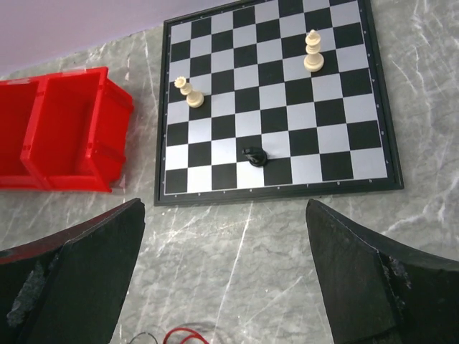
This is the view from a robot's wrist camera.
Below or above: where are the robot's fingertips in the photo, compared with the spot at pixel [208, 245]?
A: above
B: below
A
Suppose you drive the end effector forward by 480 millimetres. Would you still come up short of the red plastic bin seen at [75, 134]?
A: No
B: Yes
A
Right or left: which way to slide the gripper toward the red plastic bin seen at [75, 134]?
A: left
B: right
A
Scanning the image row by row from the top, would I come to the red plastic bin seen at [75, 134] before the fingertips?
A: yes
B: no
A
